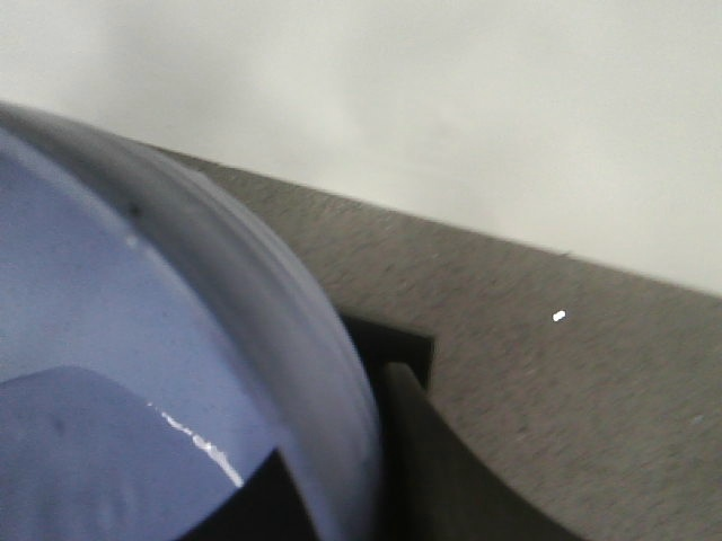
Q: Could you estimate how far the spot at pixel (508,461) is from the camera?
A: 36.9cm
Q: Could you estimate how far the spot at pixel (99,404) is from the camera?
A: 16.2cm
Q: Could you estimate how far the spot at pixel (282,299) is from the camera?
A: 9.1cm
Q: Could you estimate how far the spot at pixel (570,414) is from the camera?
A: 39.4cm
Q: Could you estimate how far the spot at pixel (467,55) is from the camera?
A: 33.6cm
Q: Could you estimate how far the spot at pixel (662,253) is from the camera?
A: 48.3cm
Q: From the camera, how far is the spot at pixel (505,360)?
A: 40.8cm
